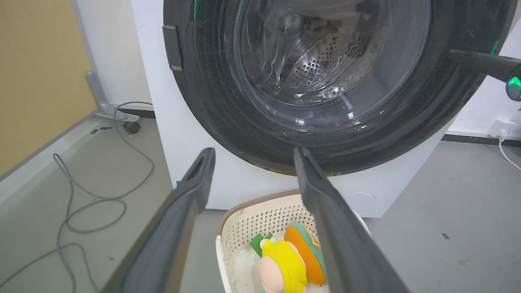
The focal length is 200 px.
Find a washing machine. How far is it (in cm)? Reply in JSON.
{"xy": [326, 75], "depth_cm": 39.5}
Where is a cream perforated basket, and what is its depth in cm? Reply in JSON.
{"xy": [265, 215], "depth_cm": 50.1}
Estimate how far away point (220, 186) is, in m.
0.521
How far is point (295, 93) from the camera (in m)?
0.413
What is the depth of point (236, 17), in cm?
30.8
